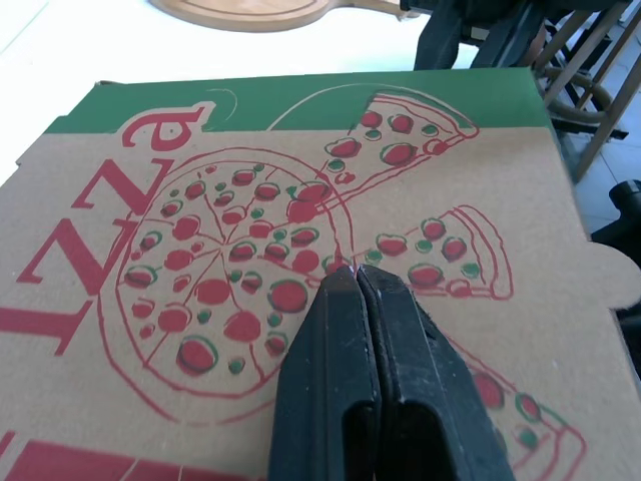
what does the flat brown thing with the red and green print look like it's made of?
Cardboard
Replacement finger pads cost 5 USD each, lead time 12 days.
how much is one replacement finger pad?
5 USD
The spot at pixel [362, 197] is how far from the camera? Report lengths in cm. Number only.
12.8
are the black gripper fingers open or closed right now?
The gripper fingers are closed together.
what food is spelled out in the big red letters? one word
Pizza
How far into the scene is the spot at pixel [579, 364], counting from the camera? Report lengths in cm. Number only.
8.5
